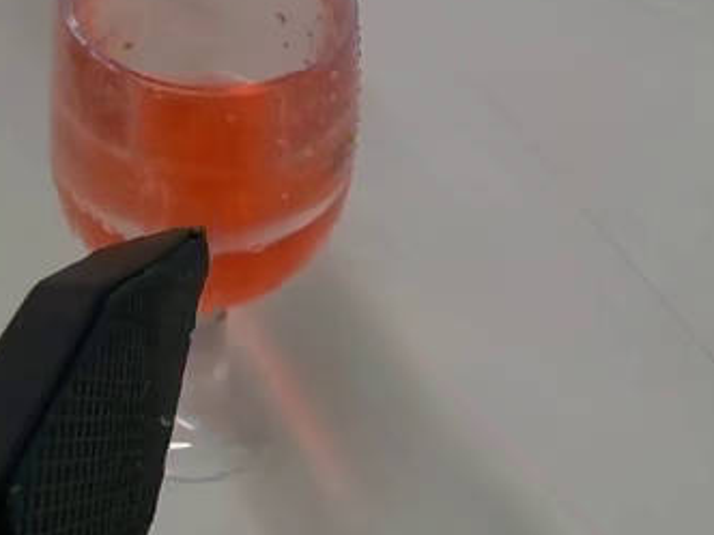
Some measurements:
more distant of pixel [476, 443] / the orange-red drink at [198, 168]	pixel [476, 443]
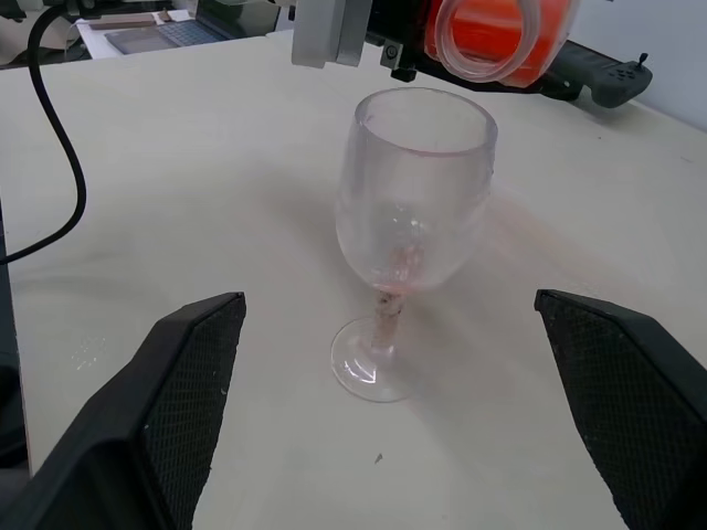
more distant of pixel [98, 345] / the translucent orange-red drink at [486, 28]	pixel [98, 345]
